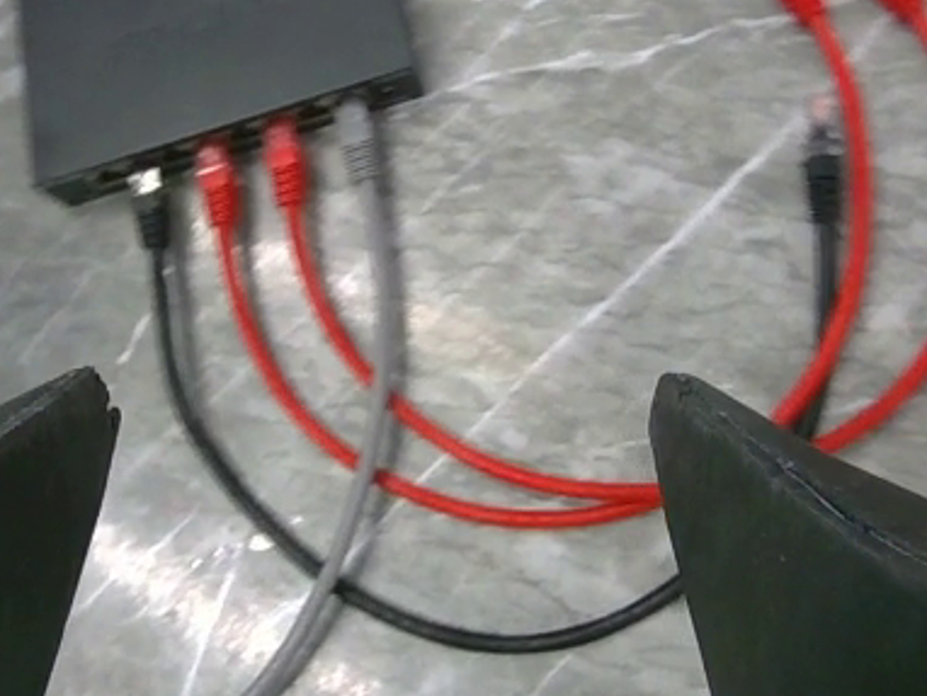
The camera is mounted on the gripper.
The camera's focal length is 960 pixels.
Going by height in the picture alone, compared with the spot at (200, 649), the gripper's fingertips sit higher.
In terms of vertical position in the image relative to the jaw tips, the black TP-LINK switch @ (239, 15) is further up.
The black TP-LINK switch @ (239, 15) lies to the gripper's left.
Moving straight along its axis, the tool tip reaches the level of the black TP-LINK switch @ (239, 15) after 9.5 in.
